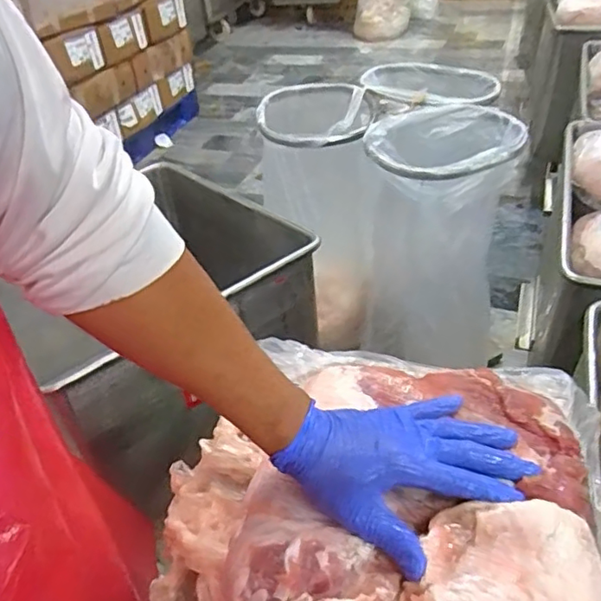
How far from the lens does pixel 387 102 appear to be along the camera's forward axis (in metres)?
1.494

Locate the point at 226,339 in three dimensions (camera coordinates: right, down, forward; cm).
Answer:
(-5.2, 2.8, 40.3)

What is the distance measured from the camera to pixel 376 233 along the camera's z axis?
5.104 ft

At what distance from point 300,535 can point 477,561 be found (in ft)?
0.426

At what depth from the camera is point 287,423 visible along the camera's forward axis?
1.406 feet

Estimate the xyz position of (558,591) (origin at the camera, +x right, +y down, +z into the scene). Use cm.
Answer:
(16.9, 19.1, 37.3)

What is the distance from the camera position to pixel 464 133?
55.43 inches

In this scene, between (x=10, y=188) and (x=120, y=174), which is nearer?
(x=10, y=188)

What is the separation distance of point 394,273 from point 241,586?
4.015ft

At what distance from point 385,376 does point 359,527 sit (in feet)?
0.562

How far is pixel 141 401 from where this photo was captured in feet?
3.611

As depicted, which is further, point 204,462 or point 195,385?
point 204,462

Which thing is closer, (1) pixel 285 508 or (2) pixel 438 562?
(2) pixel 438 562

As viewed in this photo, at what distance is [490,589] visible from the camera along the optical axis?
15.04 inches

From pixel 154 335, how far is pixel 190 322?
0.025 metres

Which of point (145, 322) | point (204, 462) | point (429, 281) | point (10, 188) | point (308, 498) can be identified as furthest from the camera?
point (429, 281)

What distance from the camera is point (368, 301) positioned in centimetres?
167.3

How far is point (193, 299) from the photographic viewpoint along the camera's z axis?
0.388 meters

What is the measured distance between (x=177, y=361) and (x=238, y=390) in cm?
4.9

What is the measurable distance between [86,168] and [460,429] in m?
0.336

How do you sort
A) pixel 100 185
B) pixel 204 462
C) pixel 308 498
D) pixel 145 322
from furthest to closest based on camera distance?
pixel 204 462
pixel 308 498
pixel 145 322
pixel 100 185

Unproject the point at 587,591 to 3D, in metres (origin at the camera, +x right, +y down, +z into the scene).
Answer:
(0.190, 0.194, 0.379)

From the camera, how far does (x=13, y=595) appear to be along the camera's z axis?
0.330 meters
